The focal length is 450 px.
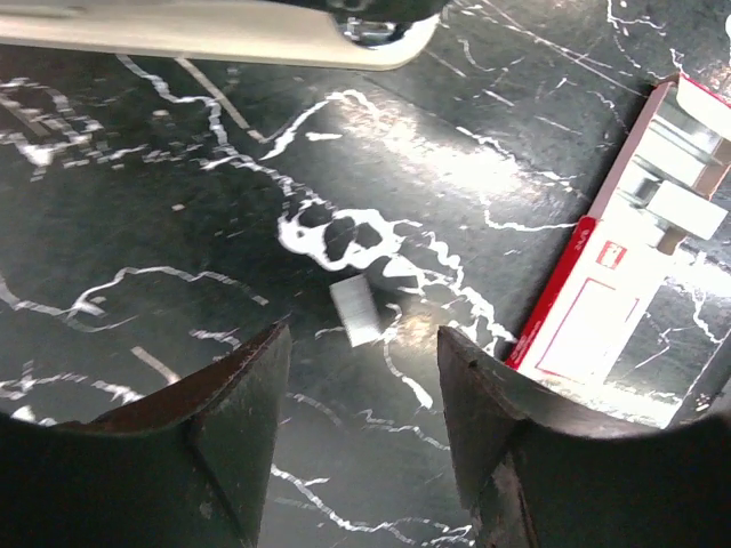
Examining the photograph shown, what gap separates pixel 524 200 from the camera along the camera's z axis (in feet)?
0.548

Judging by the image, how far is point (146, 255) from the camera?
0.503ft

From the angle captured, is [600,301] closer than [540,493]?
No

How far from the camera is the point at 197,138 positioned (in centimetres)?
14.5

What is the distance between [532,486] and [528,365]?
0.118 m

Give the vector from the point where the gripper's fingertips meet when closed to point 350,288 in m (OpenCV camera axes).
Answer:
(-0.004, -0.016, 0.018)

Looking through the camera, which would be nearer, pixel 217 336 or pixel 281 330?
pixel 281 330

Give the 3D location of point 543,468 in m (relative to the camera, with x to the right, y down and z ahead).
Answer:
(0.025, 0.027, 0.063)

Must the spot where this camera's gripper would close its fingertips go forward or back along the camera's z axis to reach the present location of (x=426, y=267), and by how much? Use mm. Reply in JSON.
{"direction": "forward", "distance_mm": 20}

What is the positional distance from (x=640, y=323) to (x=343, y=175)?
14.3 cm

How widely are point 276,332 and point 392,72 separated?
9.3cm

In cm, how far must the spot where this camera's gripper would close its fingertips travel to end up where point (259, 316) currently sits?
4.2

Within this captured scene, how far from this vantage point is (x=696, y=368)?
0.204m

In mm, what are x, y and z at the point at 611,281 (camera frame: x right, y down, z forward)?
(94, 1, 170)

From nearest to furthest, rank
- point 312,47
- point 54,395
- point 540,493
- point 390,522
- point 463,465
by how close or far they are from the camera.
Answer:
point 540,493
point 463,465
point 312,47
point 54,395
point 390,522

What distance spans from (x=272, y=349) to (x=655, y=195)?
15.0 cm

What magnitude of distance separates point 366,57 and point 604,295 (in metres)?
0.124

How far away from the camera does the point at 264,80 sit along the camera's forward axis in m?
0.142

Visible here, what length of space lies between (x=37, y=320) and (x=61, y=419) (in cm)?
4.1

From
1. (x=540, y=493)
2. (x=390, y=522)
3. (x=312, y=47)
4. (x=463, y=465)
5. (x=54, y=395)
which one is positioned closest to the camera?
(x=540, y=493)

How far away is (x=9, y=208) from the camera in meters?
0.143

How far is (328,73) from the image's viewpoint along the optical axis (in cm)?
14.4

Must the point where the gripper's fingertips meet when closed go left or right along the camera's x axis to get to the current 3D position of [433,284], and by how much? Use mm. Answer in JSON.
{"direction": "right", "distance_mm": 27}

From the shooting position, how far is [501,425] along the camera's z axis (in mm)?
81

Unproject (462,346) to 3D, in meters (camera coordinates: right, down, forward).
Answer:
(0.026, 0.019, 0.122)

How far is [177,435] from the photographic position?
0.063 metres

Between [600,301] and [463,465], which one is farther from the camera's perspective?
[600,301]
